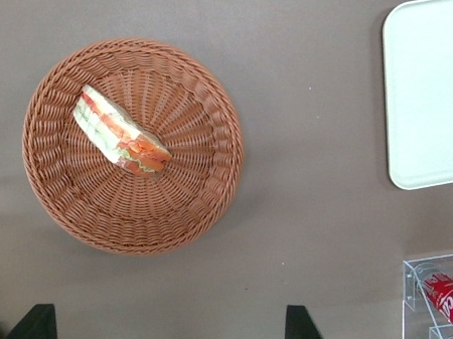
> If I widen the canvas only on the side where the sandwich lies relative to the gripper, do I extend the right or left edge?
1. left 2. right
1
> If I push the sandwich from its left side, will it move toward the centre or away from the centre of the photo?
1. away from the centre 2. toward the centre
2
